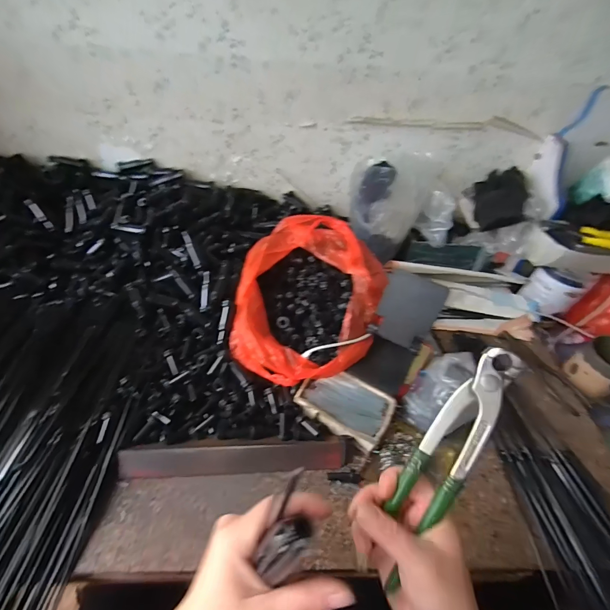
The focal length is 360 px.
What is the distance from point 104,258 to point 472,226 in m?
0.70

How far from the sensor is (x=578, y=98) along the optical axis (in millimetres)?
698

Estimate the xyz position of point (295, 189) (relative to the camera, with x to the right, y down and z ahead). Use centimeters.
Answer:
(-2.6, -23.8, 77.9)

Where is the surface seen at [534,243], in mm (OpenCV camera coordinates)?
(404, -104, 684)

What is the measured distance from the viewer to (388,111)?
0.69 m

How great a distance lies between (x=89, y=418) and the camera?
42.6cm

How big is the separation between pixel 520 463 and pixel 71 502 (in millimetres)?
585

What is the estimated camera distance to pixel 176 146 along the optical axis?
0.69m

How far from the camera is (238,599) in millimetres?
195

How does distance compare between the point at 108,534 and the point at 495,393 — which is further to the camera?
the point at 108,534

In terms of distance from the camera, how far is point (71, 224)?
2.143 feet

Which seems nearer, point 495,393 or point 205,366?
point 495,393

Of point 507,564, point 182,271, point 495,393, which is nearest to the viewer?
point 495,393

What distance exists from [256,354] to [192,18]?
51.8cm

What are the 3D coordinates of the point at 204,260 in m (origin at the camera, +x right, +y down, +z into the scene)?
(-0.172, -0.071, 0.593)

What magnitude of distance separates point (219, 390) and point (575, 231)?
691 millimetres

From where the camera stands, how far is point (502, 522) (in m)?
0.45

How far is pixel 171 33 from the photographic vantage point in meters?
0.58

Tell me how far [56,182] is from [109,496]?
0.57 metres

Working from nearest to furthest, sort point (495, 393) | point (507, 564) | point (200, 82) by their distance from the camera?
point (495, 393)
point (507, 564)
point (200, 82)

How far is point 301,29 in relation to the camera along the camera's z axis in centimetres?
60.0

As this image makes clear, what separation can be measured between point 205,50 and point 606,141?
0.76m
